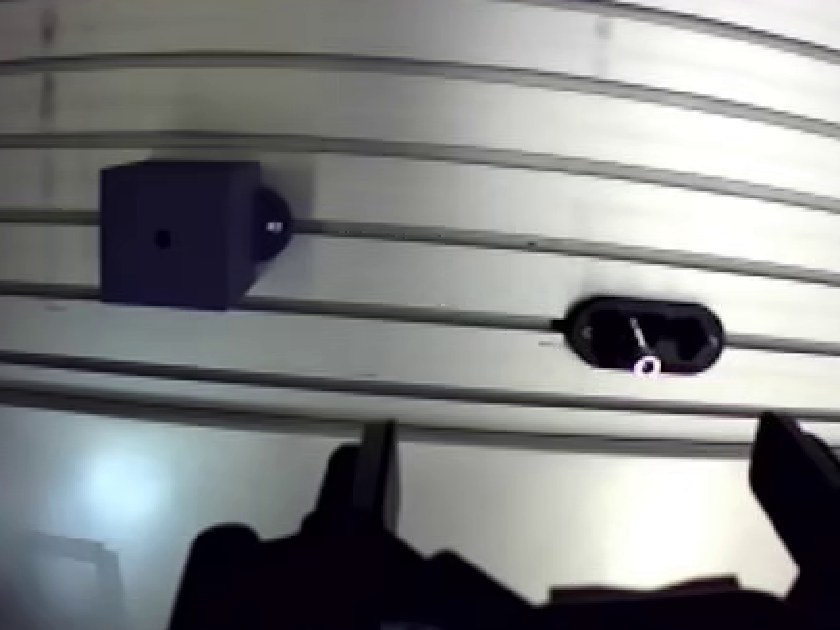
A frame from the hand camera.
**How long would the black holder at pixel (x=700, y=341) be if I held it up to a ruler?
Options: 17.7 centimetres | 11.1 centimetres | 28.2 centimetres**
11.1 centimetres

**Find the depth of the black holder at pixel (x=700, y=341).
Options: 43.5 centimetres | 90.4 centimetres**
43.5 centimetres

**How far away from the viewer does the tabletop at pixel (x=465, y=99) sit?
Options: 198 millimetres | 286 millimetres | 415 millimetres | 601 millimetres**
415 millimetres

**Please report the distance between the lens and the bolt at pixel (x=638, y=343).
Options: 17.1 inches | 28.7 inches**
17.1 inches

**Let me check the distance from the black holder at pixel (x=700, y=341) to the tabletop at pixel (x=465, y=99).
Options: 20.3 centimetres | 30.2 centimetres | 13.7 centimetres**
20.3 centimetres

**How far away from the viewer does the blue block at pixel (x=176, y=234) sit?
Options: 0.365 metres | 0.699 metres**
0.365 metres

